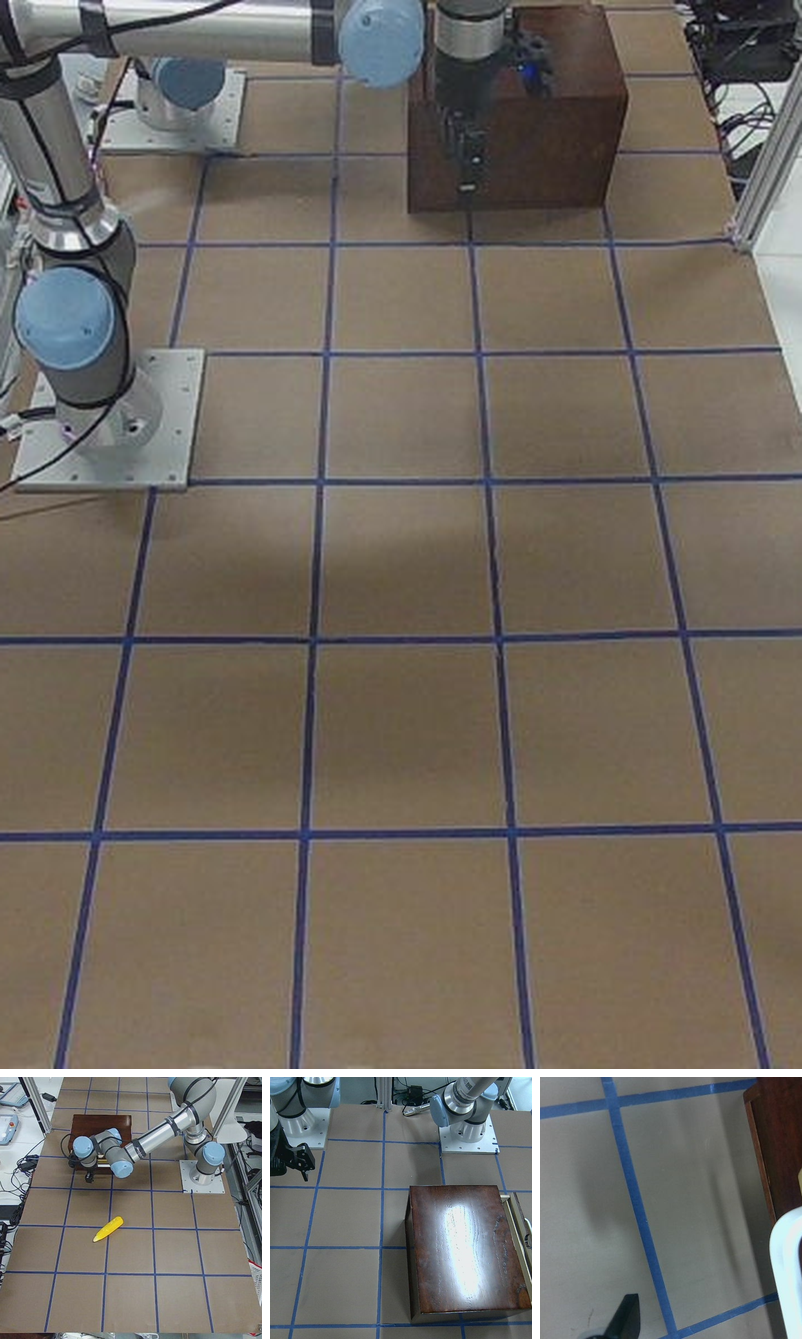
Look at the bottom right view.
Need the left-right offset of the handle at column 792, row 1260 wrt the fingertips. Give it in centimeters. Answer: Right by 3.6cm.
